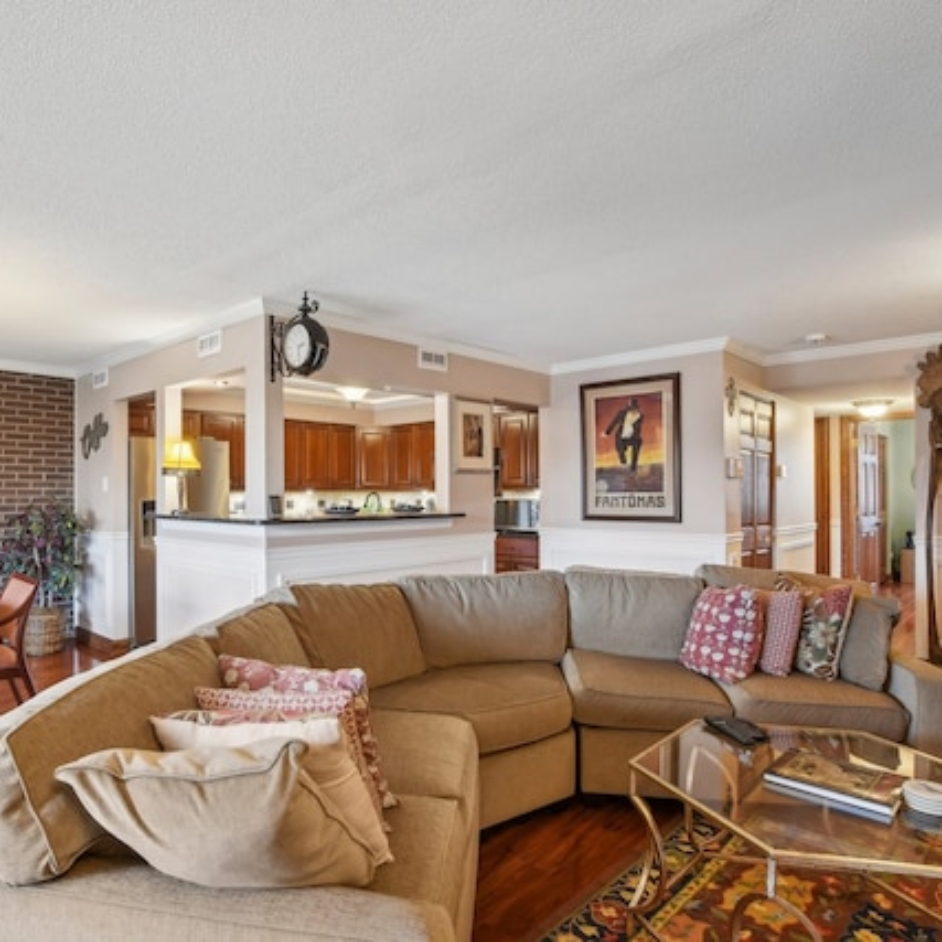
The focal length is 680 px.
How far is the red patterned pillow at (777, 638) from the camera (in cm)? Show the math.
Opposite edges: (783, 590), (777, 676)
True span ≈ 35.9 cm
Apparent span = sqrt((783 - 777)^2 + (676 - 590)^2) = 86 px
Distance from the camera = focal length * true span / apparent span = 680 * 35.9 / 86 = 283.9 cm
